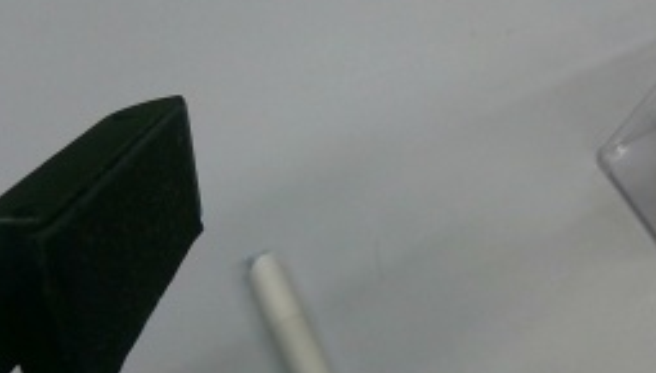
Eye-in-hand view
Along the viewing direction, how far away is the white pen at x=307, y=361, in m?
0.206 meters.
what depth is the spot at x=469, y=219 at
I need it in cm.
23.5 centimeters.
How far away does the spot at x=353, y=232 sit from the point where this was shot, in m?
0.234 meters.
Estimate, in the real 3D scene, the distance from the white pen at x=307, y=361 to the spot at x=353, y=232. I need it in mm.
55 millimeters.
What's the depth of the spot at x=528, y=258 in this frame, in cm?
22.7 centimeters.
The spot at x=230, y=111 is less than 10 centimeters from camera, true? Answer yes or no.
No.
